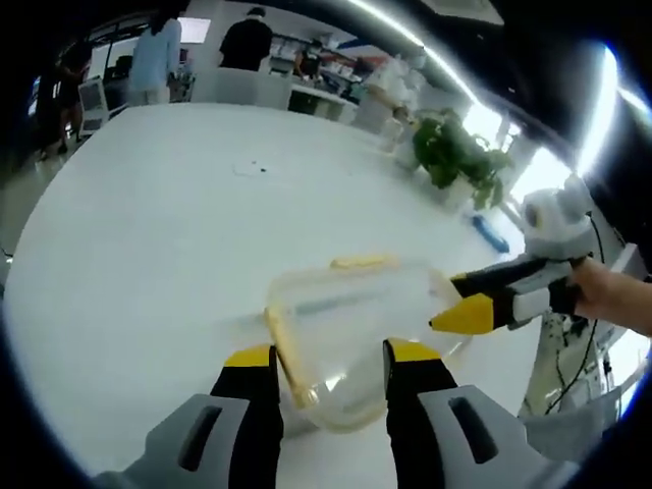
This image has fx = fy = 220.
Question: Can you tell me which is farther away, pixel (495, 345) or pixel (323, 114)? Tell me briefly.
Answer: Pixel (323, 114).

Question: Given pixel (296, 232) and pixel (496, 262), return the one farther from the camera. Tell me briefly.
Answer: Pixel (496, 262), I'd say.

Question: In terms of distance to the camera, which is greater: pixel (348, 162) or pixel (501, 230)? Tell me briefly.
Answer: pixel (501, 230)

Question: Estimate depth: pixel (290, 68). A rough figure will do. Tell me briefly.
Answer: 3143 millimetres, roughly.

Question: how far is it pixel (323, 114) to pixel (501, 230)
A rough figure will do. Tell me briefly.
Answer: Somewhere around 2949 millimetres.

Question: Find the distance between pixel (290, 68) and pixel (296, 232). A rough figure will do. Answer in a sentence.
Answer: The distance is about 4539 millimetres.

